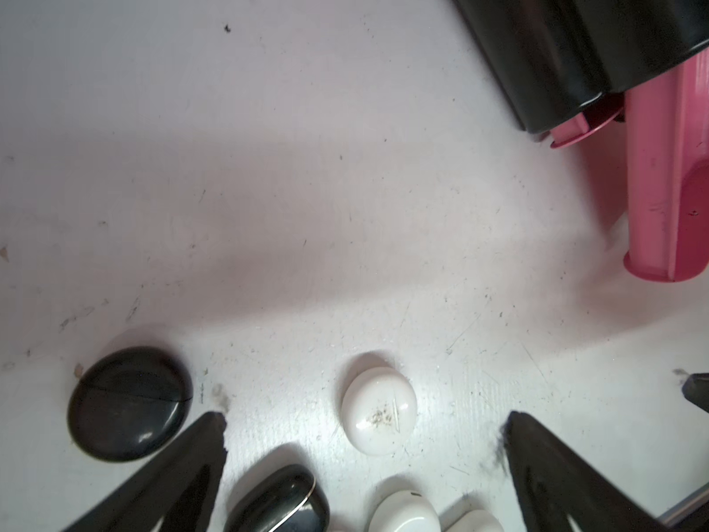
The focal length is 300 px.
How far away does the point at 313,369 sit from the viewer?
0.188 m

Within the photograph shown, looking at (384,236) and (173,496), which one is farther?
(384,236)

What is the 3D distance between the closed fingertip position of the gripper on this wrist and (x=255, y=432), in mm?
110

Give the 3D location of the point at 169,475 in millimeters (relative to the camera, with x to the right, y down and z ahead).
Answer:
(-44, 47, 74)

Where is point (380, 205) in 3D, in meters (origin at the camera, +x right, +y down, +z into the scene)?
(0.019, -0.039, 0.205)

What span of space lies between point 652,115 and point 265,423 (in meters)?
0.297

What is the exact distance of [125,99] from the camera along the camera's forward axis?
0.527 feet

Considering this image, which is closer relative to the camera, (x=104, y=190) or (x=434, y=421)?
(x=104, y=190)

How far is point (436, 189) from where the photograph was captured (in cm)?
21.9

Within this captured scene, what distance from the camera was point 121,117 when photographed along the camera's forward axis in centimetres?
16.0

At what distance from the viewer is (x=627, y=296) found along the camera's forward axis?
285mm

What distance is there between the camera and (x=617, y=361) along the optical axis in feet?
0.910

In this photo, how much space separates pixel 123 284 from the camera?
0.159m

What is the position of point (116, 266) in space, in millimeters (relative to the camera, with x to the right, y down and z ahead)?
(-123, 0, 158)

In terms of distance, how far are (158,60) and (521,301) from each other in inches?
11.43

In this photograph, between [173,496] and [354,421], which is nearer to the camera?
[173,496]

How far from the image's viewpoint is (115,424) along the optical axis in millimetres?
142

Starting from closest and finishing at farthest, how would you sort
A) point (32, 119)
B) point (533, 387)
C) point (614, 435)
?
point (32, 119)
point (533, 387)
point (614, 435)

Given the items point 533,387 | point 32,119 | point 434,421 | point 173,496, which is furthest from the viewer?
point 533,387

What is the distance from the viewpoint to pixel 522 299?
242 millimetres

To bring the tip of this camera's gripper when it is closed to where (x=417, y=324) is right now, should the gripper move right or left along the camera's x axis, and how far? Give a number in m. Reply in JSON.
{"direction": "right", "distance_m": 0.042}

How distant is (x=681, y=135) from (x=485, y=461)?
244 mm

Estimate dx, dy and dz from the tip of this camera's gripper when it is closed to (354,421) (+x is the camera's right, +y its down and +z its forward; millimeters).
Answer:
(-3, 37, 83)

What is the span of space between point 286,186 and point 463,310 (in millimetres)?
152

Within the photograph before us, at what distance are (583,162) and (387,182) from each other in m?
0.205

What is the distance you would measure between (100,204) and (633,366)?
1.454 feet

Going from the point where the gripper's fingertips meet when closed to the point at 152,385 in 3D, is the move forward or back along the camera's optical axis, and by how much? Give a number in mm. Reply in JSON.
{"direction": "forward", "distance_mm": 52}
